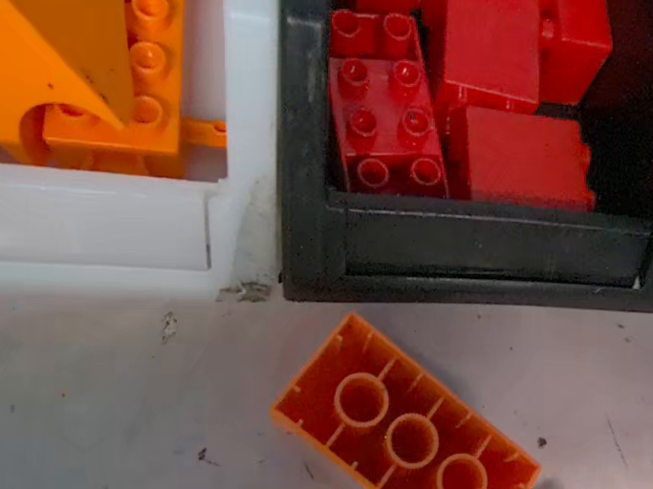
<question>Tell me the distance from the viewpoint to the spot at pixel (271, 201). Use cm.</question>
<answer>That's 16.8 centimetres.</answer>
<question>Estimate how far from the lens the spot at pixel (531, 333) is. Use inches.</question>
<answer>Close to 8.2 inches.</answer>
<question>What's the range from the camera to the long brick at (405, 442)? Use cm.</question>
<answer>16.6 centimetres or so.</answer>
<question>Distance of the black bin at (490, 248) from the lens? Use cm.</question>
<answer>Roughly 17.9 centimetres from the viewpoint.</answer>
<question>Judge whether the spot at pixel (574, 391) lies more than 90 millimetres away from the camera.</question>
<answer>yes</answer>
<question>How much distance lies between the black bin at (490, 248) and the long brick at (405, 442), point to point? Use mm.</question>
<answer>Straight line: 56 millimetres.</answer>
